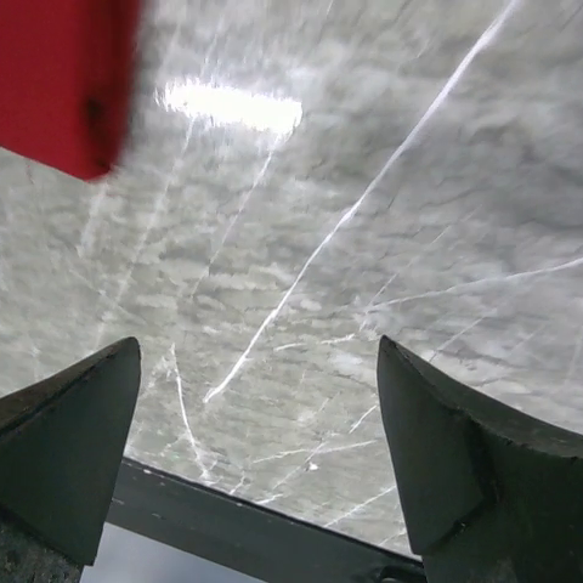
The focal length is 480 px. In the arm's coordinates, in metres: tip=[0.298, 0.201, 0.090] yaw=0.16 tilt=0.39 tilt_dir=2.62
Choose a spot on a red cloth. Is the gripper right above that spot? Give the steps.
Red cloth: at (29, 75)
Where the gripper would land: (318, 230)
Error right in the picture ≈ -0.124 m
Error up in the picture ≈ 0.060 m
Picture right, in the arm's axes = (cos(yaw), sin(yaw)) = (cos(0.16), sin(0.16)) = (0.987, 0.159)
Picture up, in the arm's axes = (-sin(yaw), cos(yaw)) = (-0.159, 0.987)
Move = error right * picture right + error up * picture up = -0.124 * (0.987, 0.159) + 0.060 * (-0.159, 0.987) = (-0.132, 0.040) m
Target = tip + move = (0.298, 0.201) + (-0.132, 0.040) = (0.166, 0.241) m
Length of the move = sqrt((-0.132)^2 + 0.040^2) = 0.138 m
Lined up (within 0.02 m)? 0.138 >= 0.02, so no
